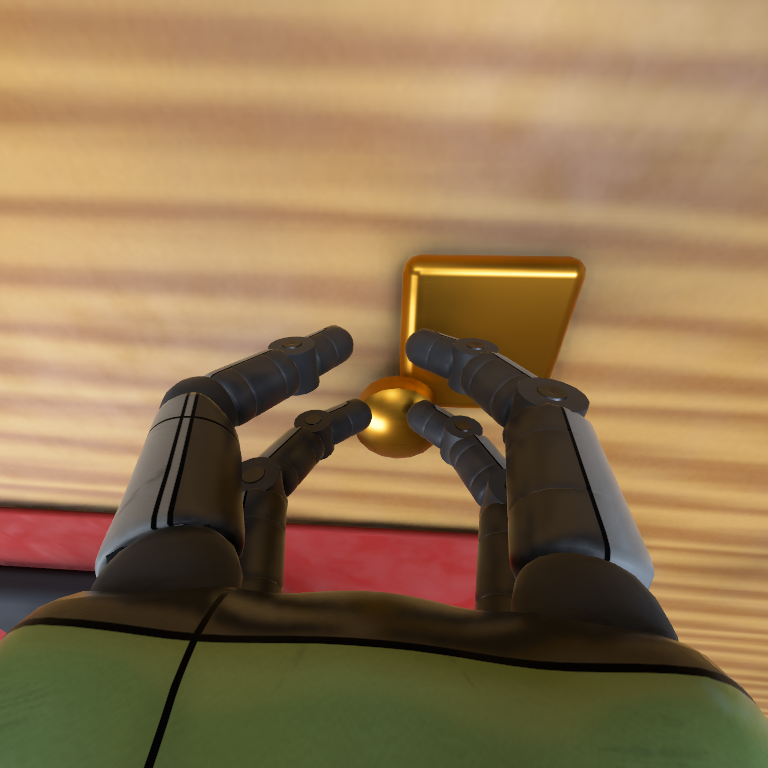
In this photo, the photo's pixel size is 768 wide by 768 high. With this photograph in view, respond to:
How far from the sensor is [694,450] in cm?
21.3

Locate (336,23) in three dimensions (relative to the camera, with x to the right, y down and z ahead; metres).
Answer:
(-0.018, -0.139, 0.115)

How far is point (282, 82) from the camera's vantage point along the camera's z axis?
0.408ft

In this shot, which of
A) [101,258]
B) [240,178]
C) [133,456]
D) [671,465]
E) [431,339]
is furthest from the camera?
[133,456]

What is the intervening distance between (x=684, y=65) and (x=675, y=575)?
0.40 metres

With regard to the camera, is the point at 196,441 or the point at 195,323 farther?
the point at 195,323

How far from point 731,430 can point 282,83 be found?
1.080 feet

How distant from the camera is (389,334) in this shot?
17.9cm

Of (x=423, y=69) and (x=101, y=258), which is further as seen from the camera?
(x=101, y=258)

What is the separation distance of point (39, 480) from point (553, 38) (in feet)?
1.50

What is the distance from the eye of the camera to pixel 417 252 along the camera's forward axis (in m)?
0.15

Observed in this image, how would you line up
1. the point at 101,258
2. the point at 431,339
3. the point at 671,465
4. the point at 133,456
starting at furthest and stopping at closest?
the point at 133,456 > the point at 671,465 > the point at 101,258 > the point at 431,339

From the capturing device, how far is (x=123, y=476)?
0.848 ft

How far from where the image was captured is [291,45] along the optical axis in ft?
0.39

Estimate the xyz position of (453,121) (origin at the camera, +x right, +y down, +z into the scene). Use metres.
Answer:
(0.030, -0.113, 0.128)

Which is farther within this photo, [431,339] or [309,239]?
[309,239]

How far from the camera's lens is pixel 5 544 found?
0.30 metres

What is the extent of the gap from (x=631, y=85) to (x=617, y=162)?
2.5cm

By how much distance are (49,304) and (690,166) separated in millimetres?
345

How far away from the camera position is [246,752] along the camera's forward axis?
0.071 feet

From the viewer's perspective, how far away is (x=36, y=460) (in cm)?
25.3

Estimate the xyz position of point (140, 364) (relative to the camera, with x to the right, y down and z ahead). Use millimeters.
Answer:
(-162, -13, 199)

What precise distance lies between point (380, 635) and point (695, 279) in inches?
8.69
